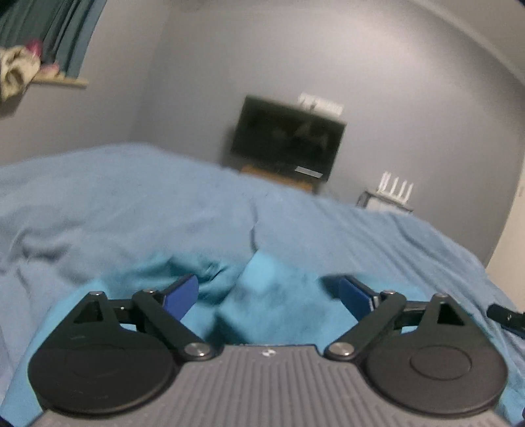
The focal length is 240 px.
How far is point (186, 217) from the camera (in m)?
0.505
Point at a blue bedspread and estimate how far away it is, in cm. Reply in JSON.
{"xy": [79, 217], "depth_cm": 33.3}
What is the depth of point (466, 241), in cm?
200.4
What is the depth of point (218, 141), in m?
2.136
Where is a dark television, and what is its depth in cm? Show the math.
Position in the image: (287, 138)
Opposite edges: (237, 123), (336, 154)
Size in the image = sqrt((336 - 237)**2 + (154 - 123)**2) = 104 px
Physical size ~ 83.3 cm
Depth = focal length * physical size / size in the image = 240 * 83.3 / 104 = 192.2 cm
